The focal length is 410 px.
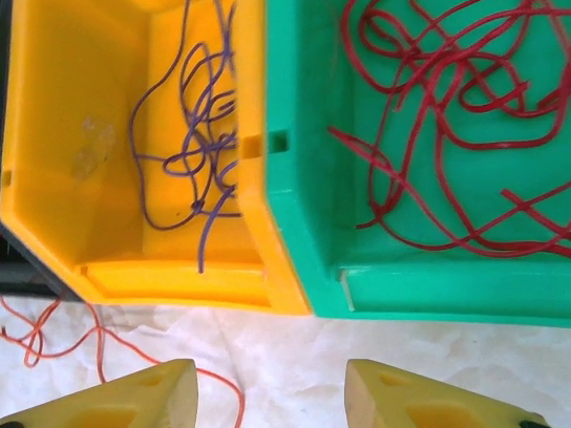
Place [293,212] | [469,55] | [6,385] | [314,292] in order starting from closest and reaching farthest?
[293,212] < [314,292] < [469,55] < [6,385]

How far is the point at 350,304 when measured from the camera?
149 millimetres

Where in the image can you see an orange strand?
(38, 335)

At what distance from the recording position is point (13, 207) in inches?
6.45

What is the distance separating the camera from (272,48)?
0.126 m

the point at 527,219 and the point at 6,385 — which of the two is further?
the point at 6,385

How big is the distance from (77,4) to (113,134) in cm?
6.3

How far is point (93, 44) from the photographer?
0.205m

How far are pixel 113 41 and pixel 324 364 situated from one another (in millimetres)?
199

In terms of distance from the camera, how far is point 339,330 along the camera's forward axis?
7.44 inches

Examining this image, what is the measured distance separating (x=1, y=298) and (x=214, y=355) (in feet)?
0.577

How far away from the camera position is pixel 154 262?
0.176 meters

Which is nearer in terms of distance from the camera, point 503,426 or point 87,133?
point 503,426

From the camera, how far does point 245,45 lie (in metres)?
0.131

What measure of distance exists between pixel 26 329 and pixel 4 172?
147 mm

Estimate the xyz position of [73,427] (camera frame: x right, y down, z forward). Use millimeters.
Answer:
(-34, 35, 64)

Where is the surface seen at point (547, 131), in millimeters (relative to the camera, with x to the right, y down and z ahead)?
(100, -32, 162)

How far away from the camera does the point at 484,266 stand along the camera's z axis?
0.130 m

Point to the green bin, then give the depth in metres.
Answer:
[395,272], 0.137 metres

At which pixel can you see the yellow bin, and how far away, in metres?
(90, 83), 0.202 metres
